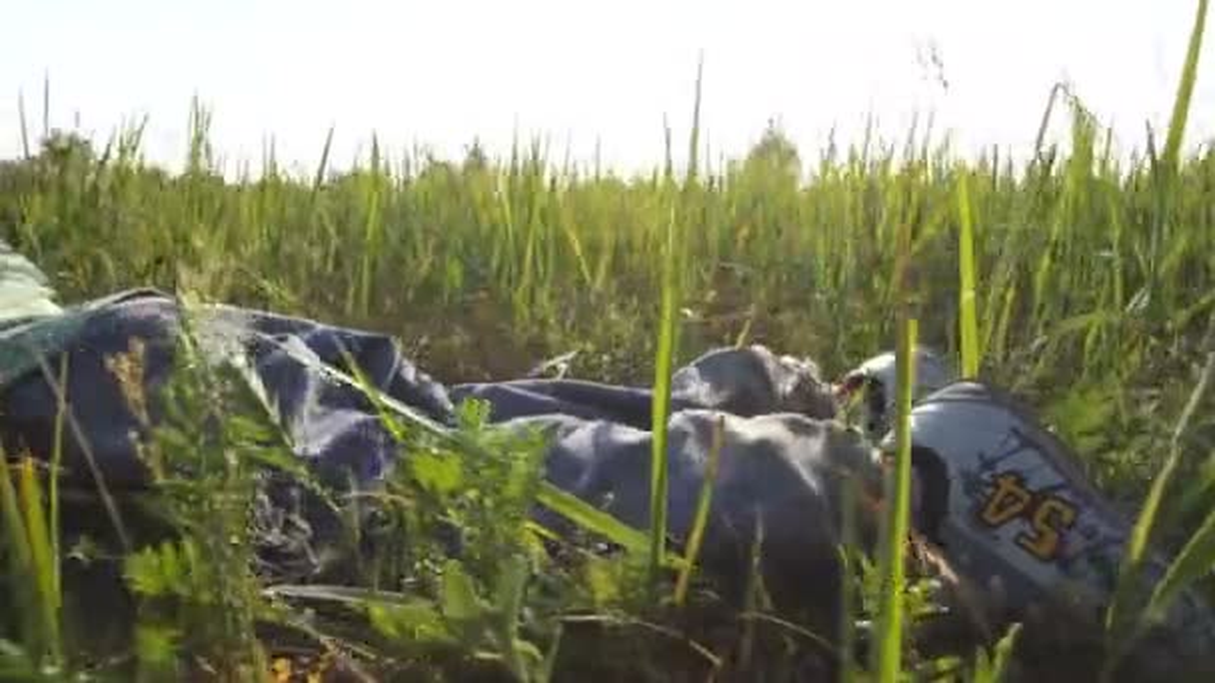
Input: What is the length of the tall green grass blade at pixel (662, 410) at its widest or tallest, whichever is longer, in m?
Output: 0.26
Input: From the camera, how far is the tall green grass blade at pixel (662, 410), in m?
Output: 1.92
